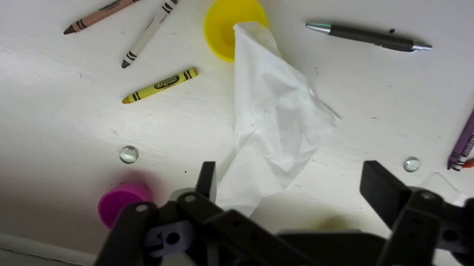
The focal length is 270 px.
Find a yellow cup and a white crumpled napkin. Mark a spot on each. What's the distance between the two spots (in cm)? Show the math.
Yellow cup: pixel (222, 30), depth ≈ 27.5 cm
White crumpled napkin: pixel (274, 122), depth ≈ 31.7 cm
Gap in the image plane ≈ 10.8 cm
Depth gap = 31.7 − 27.5 = 4.2 cm
Total distance = √(gap in the image plane² + depth gap²) = √(10.8² + 4.2²) = 11.6 cm
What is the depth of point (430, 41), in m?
0.293
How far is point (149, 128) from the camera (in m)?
0.313
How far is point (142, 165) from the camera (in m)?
0.328
